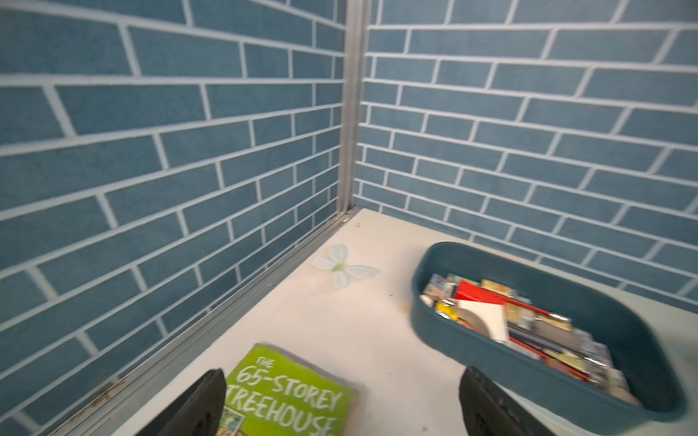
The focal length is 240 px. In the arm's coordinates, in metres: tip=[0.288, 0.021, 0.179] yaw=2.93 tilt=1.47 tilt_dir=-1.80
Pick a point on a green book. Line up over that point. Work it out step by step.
Green book: at (287, 392)
Where the gripper would land: below the image
Offset right in the image ≈ -0.038 m
Offset up in the image ≈ 0.072 m
Image right, in the arm's axes = (cos(yaw), sin(yaw)) = (cos(2.93), sin(2.93)) = (-0.978, 0.210)
Image up, in the arm's axes = (-sin(yaw), cos(yaw)) = (-0.210, -0.978)
Move = offset right × image right + offset up × image up = -0.038 × (-0.978, 0.210) + 0.072 × (-0.210, -0.978) = (0.022, -0.078) m
Target = tip + move = (0.288, 0.021) + (0.022, -0.078) = (0.310, -0.057) m
Length of the move = √(0.022² + (-0.078)²) = 0.081 m
Lined up to begin with (within 0.02 m)? 0.081 ≥ 0.02, so no
